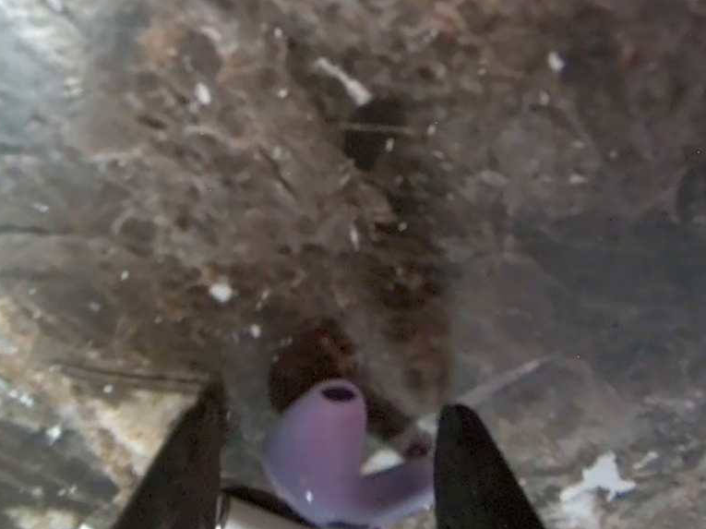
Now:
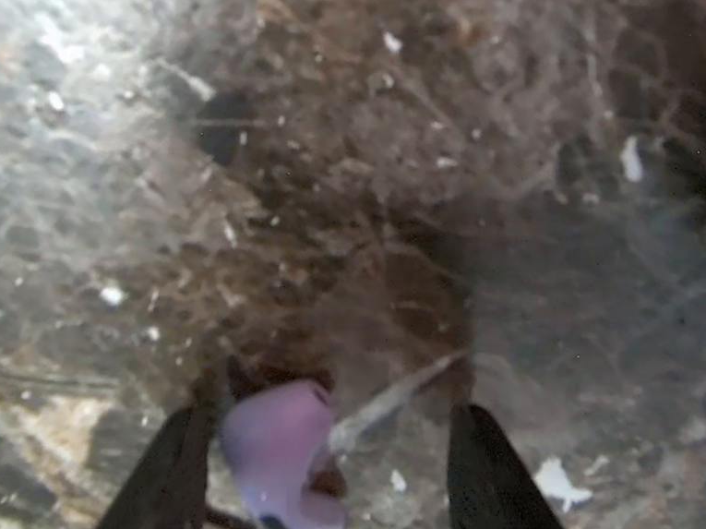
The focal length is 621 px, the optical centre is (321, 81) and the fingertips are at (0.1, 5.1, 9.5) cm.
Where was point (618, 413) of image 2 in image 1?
[676, 413]
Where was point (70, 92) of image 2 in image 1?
[221, 86]
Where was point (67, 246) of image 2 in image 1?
[184, 241]
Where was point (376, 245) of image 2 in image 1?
[495, 254]
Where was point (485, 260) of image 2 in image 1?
[593, 273]
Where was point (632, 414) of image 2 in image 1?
[688, 414]
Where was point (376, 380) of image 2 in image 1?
[465, 380]
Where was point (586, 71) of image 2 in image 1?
out of view
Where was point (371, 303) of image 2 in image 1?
[476, 308]
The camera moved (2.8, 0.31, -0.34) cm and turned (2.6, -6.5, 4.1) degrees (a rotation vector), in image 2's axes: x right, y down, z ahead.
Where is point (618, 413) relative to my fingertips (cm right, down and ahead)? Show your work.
Match in image 1: (676, 413)
Lens distortion: small
With the camera's turn undone = (676, 413) rotated by (-2.6, 6.5, -4.1) degrees = (815, 447)
Disparity in x = 815 − 618 = 197 px
Pixels from centre = 815 − 321 = 494 px
Depth = (focal length × move right − pixels from centre × move ahead) ÷ disparity = (621 × 2.8 − 494 × (-0.34)) ÷ 197 = (1738.8 − (-167.96)) ÷ 197 = 1906.76 ÷ 197 = 9.7 cm
Right of the camera ≈ 4.7 cm
Down from the camera ≈ 4.8 cm
From the fingertips = (right, down, depth) − fingertips = (4.7, 4.8, 9.7) − (0.1, 5.1, 9.5) = (4.6, -0.3, 0.2) cm
Between the fingers? maybe
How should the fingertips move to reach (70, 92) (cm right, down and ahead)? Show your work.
Match in image 1: (221, 86)
Lens distortion: small
With the camera's turn undone = (221, 86) rotated by (-2.6, 6.5, -4.1) degrees = (294, 119)
Disparity in x = 294 − 70 = 224 px
Pixels from centre = 294 − 321 = -27 px
Depth = (focal length × move right − pixels from centre × move ahead) ÷ disparity = (621 × 2.8 − (-27) × (-0.34)) ÷ 224 = (1738.8 − 9.18) ÷ 224 = 1729.62 ÷ 224 = 7.7 cm
Right of the camera = (x − centre x) × depth ÷ focal length = (70 − 321) × 7.7 ÷ 621 = -3.1 cm
Down from the camera = (y − centre y) × depth ÷ focal length = (92 − 81) × 7.7 ÷ 621 = 0.1 cm
From the fingertips = (right, down, depth) − fingertips = (-3.1, 0.1, 7.7) − (0.1, 5.1, 9.5) = (-3.2, -5.0, -1.8) cm
Between the fingers? no
